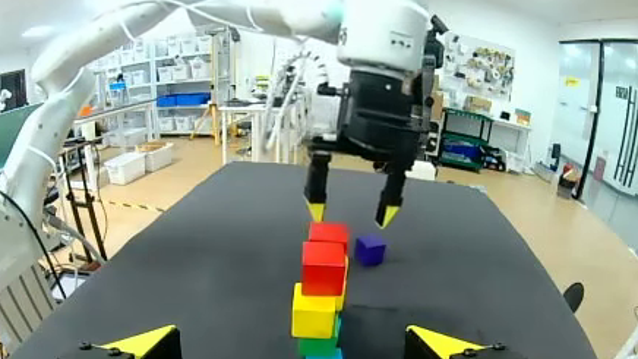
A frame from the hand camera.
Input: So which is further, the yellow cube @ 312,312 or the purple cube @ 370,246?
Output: purple cube
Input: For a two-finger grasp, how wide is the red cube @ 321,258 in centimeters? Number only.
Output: 2.9
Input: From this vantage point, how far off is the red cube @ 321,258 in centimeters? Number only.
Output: 21.6
